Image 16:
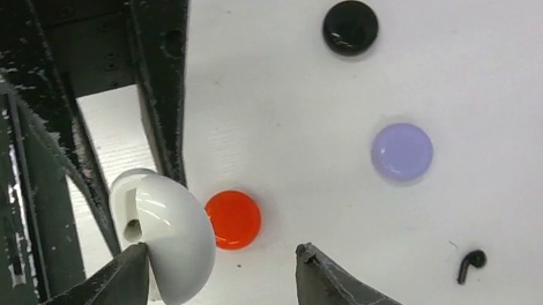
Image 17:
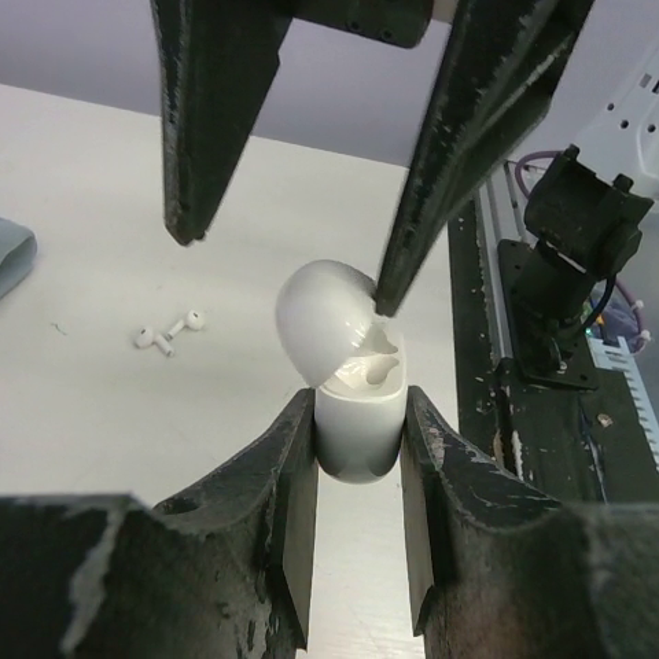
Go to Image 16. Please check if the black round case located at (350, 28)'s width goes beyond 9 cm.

No.

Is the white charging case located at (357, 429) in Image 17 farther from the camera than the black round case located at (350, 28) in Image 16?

No.

